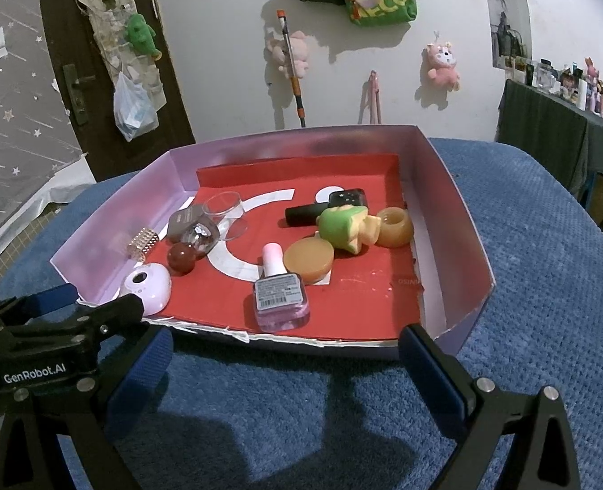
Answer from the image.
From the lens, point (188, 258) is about 0.225 m away.
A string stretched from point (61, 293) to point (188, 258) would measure 0.125 m.
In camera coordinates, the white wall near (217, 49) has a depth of 1.136 m.
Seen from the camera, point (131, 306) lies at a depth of 0.137 m.
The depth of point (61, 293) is 0.165 m.
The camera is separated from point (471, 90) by 1.084 m.
